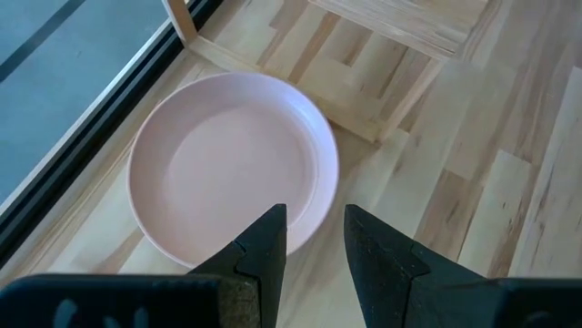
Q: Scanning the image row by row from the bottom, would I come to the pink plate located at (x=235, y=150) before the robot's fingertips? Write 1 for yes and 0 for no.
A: 0.
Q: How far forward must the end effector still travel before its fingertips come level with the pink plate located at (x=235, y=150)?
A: 0.196 metres.
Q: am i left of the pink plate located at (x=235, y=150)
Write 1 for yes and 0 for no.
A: 0
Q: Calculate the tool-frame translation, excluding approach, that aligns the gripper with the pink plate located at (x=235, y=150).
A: Left 0.071 metres, down 0.033 metres.
